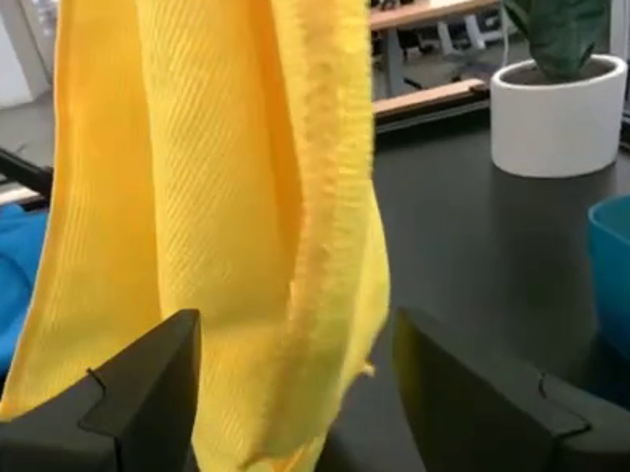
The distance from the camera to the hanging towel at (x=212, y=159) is 118 millimetres.
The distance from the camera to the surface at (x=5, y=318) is 339 millimetres.
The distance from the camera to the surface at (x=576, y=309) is 296 millimetres.
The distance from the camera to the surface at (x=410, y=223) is 402 millimetres.
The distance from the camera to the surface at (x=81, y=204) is 142 millimetres.
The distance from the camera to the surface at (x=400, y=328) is 104 millimetres.
